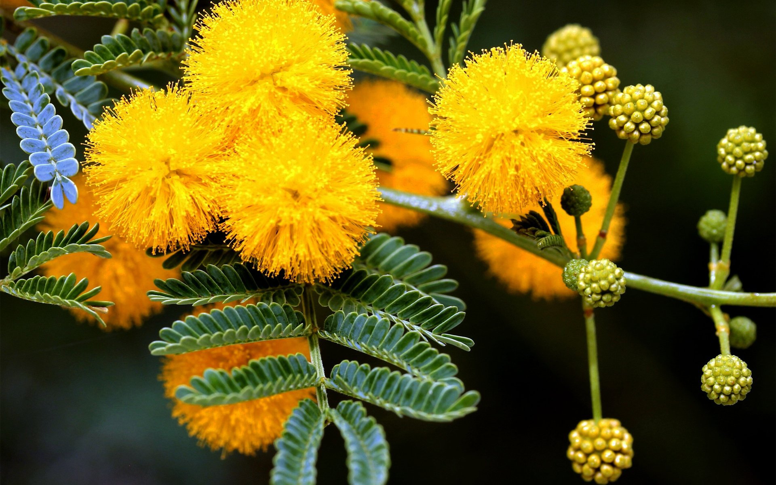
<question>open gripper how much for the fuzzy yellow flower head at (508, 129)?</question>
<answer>Approx. 1.2 centimeters</answer>
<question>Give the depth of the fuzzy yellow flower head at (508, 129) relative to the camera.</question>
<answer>Approx. 5.8 centimeters</answer>
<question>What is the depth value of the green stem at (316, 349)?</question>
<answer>Approx. 6.1 centimeters</answer>
